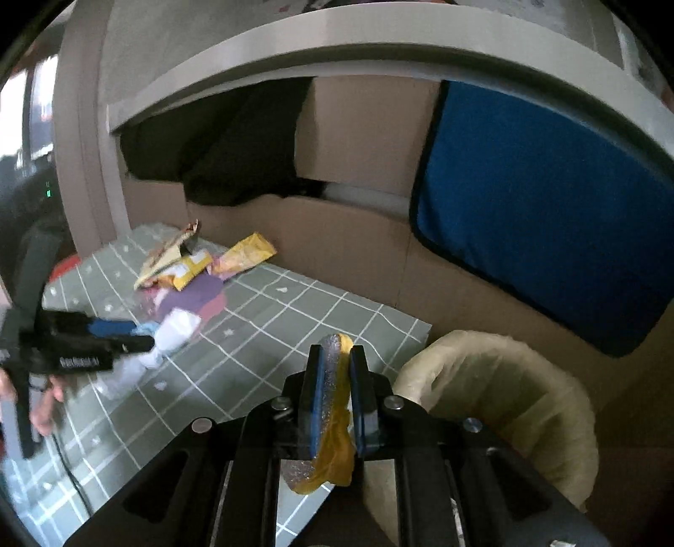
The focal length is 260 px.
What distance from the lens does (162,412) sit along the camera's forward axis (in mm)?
173

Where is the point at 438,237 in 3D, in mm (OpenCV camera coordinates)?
(103, -46, 239)

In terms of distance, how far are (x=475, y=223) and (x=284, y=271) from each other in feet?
0.870

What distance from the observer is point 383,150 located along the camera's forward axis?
0.764 ft

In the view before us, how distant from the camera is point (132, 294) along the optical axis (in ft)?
0.984

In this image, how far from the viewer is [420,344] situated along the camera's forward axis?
28.4cm

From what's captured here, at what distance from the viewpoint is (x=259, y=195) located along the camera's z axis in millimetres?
338

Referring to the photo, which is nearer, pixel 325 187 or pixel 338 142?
pixel 338 142

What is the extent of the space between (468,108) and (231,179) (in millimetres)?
304

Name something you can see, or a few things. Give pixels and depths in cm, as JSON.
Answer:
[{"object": "cream fleece-lined round bin", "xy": [526, 404], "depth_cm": 21.7}]

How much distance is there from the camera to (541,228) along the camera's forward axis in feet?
0.589

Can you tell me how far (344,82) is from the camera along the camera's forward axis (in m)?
0.210

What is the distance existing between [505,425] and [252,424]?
1.068ft

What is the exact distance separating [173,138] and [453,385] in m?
0.573

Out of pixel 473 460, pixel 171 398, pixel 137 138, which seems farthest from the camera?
pixel 137 138

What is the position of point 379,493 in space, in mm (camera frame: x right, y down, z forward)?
(33, 152, 140)

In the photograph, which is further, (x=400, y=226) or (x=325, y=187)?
(x=325, y=187)

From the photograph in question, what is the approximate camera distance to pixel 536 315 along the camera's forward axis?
223mm
